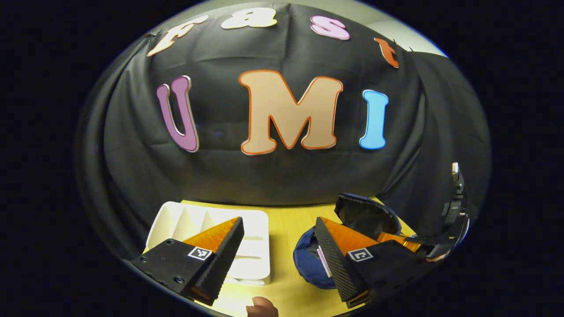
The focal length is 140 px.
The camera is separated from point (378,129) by 17 in.
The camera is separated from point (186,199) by 20 in.
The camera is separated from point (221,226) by 4 in.
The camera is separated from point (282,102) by 15 in.
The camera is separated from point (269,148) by 17 in.
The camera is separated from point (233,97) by 14 in.
